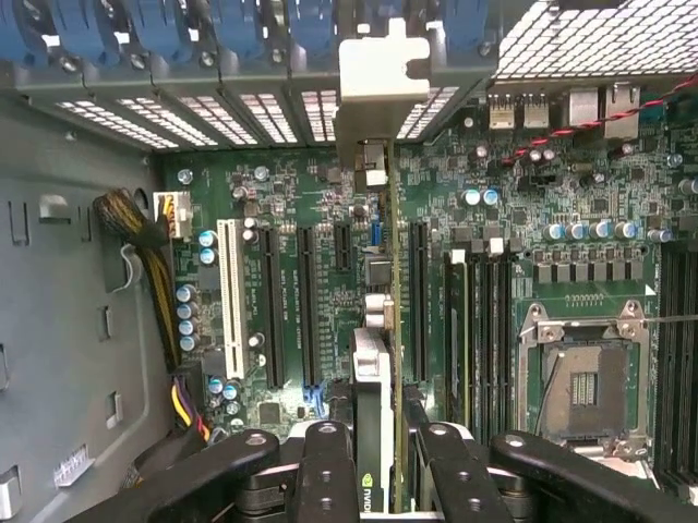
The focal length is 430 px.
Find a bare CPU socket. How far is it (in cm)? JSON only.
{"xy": [582, 380], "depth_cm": 24.6}
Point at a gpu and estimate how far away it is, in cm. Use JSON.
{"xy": [374, 365], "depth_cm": 13.7}
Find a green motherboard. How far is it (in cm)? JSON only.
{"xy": [328, 250], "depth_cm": 23.9}
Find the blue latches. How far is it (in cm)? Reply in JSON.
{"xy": [220, 32], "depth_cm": 11.2}
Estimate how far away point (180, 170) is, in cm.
23.4
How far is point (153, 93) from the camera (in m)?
0.134
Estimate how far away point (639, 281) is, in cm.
24.2
